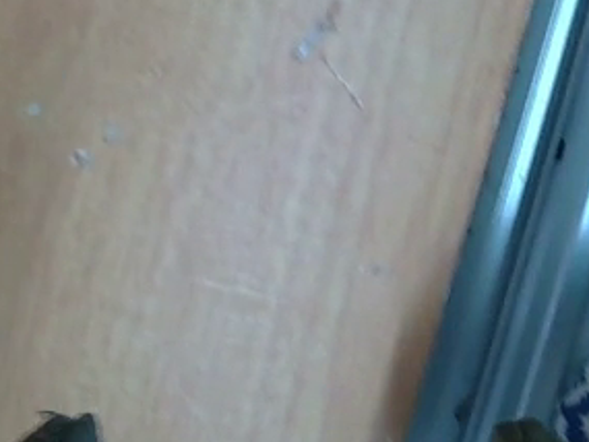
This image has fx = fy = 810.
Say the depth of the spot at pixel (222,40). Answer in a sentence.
In this image, the depth of the spot at pixel (222,40) is roughly 18.2 cm.
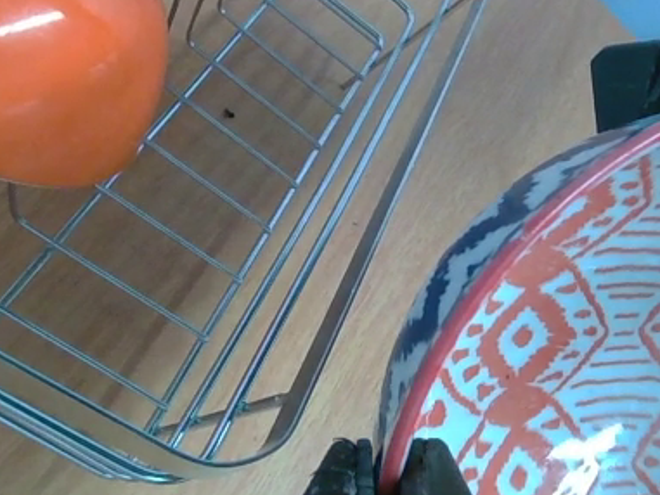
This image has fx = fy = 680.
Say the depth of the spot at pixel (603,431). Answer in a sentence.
In this image, the depth of the spot at pixel (603,431) is roughly 13.9 cm.
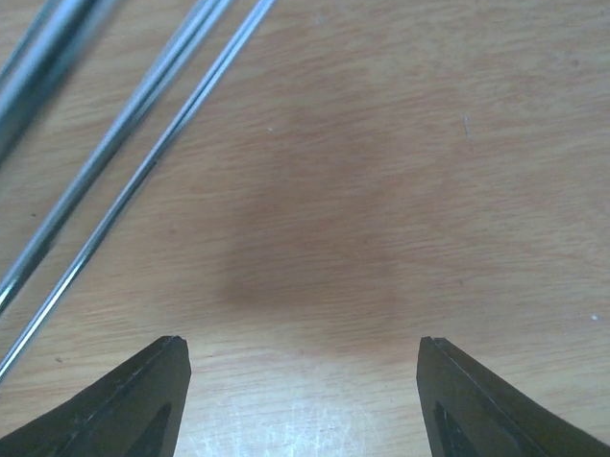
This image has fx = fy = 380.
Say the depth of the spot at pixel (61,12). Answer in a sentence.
In this image, the depth of the spot at pixel (61,12) is roughly 11.2 cm.
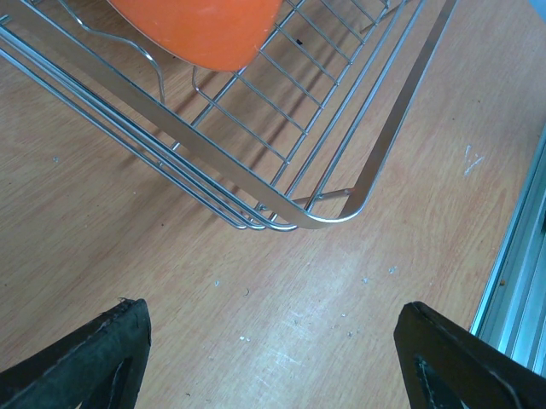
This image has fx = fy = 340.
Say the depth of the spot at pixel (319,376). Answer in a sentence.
In this image, the depth of the spot at pixel (319,376) is roughly 22.7 cm.
